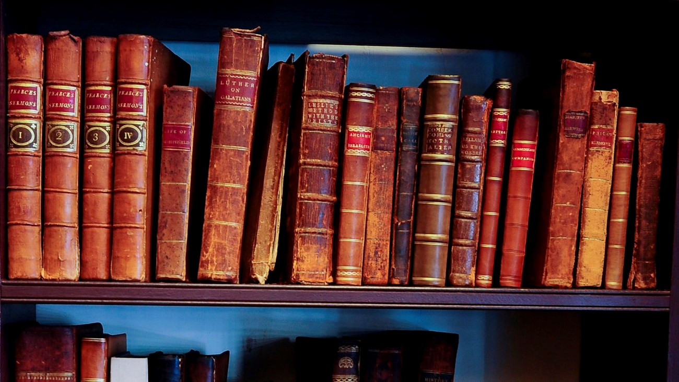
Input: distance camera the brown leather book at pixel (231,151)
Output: 796 mm
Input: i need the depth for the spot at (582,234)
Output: 825 mm
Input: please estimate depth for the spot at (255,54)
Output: 797 mm
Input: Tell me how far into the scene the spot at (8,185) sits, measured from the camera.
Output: 786 mm
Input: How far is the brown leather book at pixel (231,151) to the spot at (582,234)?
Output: 329 mm
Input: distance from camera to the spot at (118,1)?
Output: 892 mm
